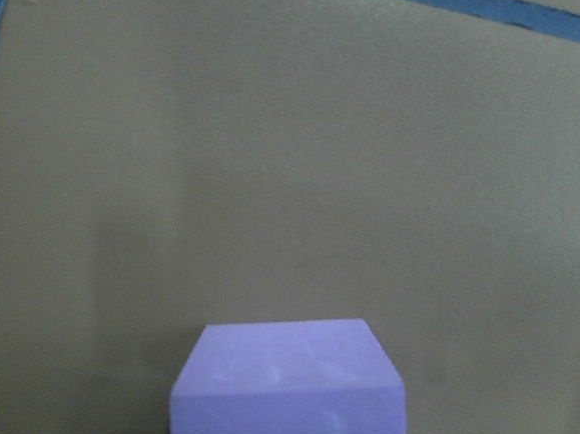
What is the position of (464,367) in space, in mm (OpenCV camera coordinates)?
(69, 59, 184)

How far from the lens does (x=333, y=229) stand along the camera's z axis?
17.8 cm

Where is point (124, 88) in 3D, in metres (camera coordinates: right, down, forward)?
(-0.062, -0.048, 0.173)

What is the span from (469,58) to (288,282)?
10.9 centimetres

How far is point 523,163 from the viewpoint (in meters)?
0.178

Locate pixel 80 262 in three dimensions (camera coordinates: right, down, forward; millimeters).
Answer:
(-80, 17, 177)

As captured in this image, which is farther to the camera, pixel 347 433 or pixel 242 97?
pixel 242 97

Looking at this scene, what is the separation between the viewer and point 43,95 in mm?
172

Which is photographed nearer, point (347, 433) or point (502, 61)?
point (347, 433)

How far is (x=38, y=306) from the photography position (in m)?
0.177

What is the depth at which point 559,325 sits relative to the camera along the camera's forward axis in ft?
0.602

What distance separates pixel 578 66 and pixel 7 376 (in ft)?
0.821

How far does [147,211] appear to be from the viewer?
17.6 cm

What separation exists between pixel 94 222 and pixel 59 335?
4.6cm

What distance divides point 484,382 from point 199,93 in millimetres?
158

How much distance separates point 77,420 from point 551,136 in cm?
21.4

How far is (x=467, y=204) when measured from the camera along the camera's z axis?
179 millimetres

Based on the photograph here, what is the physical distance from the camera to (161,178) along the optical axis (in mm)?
175

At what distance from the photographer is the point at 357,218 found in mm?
178

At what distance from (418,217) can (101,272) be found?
123 millimetres
